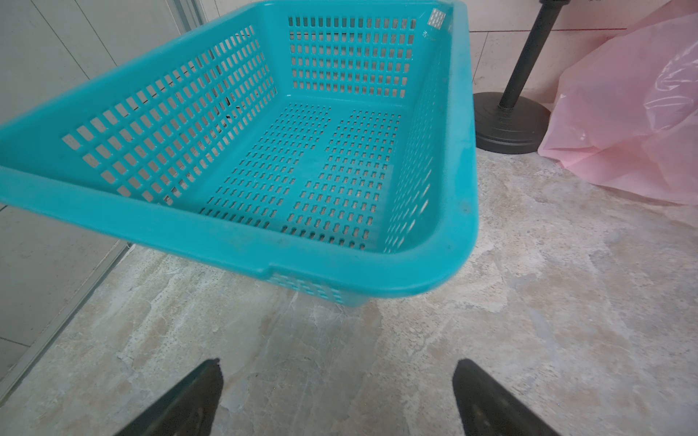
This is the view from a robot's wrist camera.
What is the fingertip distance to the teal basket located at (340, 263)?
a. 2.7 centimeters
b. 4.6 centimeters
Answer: b. 4.6 centimeters
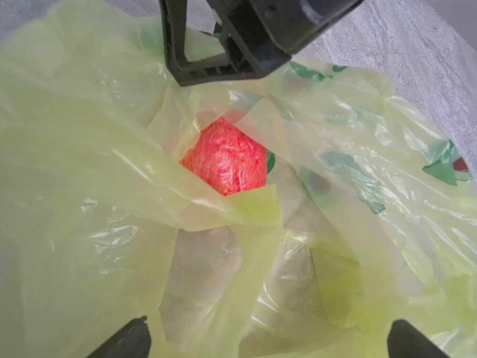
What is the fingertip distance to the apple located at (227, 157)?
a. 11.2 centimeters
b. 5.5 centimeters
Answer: a. 11.2 centimeters
